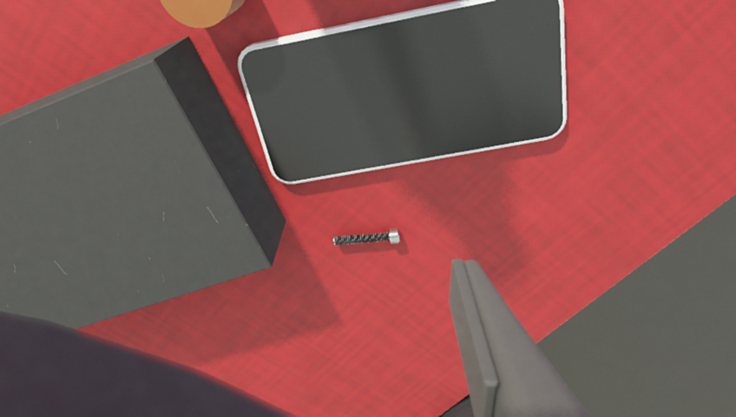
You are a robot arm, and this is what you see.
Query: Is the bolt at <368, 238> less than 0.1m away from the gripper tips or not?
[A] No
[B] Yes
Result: [A]
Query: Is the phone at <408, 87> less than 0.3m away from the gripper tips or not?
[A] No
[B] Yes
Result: [B]
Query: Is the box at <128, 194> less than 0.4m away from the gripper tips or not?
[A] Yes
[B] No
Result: [A]
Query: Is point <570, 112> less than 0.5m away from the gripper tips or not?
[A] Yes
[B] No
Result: [A]
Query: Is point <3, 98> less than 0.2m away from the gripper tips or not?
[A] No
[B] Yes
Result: [A]
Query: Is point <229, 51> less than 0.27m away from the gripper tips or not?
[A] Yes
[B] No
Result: [A]
